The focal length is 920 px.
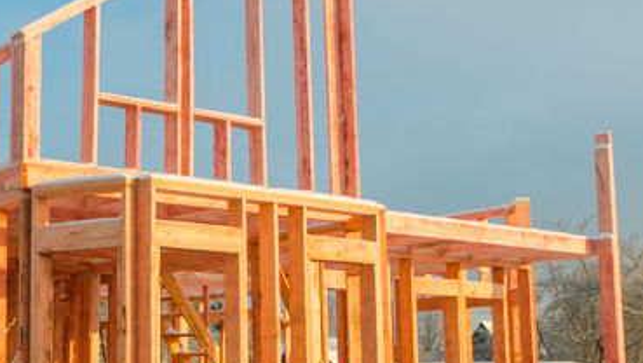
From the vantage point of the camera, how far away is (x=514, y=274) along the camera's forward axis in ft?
44.2

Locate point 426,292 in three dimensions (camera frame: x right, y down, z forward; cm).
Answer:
(127, 137, 1158)

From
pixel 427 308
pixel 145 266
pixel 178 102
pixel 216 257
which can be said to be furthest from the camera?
pixel 427 308

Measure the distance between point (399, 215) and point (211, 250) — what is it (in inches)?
128

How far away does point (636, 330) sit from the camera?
35.0 meters

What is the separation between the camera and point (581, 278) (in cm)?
3732

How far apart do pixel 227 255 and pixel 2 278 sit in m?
1.99

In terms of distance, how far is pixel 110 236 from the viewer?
687 centimetres

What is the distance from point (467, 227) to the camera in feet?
35.8

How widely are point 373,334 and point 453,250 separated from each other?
359 cm

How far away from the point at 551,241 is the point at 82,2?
6950 mm

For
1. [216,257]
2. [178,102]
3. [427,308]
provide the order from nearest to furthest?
[178,102] → [216,257] → [427,308]

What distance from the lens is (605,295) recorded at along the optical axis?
1225 centimetres

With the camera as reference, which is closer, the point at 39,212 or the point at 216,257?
the point at 39,212

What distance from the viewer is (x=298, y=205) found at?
809cm

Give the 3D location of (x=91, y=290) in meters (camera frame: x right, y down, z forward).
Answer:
(-3.20, 1.51, 12.53)

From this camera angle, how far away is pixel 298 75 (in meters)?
9.71

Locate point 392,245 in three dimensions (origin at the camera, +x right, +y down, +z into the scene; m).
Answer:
(0.81, 0.74, 10.87)

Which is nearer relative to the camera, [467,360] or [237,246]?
[237,246]

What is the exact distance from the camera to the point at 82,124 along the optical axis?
8.03m

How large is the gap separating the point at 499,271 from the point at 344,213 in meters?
4.80

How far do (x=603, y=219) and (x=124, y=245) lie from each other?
25.0 ft

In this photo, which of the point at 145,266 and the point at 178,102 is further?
the point at 178,102
